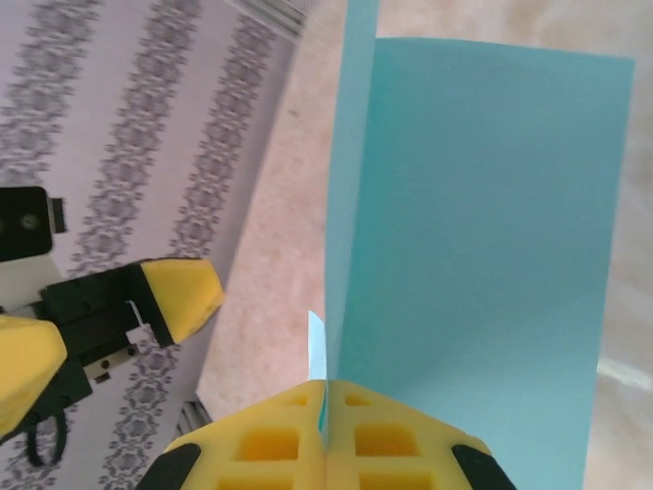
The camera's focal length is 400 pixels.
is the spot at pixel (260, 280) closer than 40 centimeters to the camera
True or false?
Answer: False
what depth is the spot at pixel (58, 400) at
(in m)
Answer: Roughly 0.203 meters
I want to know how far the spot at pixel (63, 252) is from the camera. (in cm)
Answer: Roughly 60.7 centimeters
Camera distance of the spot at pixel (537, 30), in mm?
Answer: Roughly 289 millimeters
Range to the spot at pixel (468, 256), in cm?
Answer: Roughly 14.5 centimeters
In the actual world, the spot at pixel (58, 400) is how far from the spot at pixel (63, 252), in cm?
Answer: Roughly 48.8 centimeters
